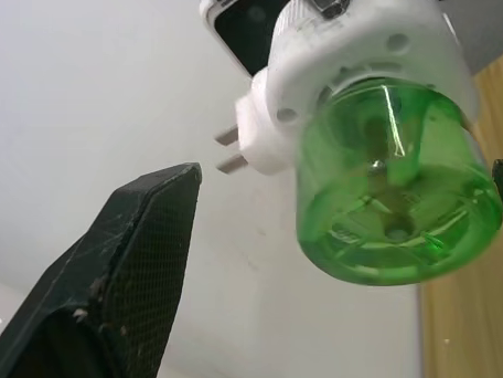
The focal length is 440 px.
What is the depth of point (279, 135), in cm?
13.7
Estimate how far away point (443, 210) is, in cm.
9.8
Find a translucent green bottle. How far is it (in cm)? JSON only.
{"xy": [398, 202], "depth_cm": 9.7}
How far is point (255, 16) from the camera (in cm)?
20.1
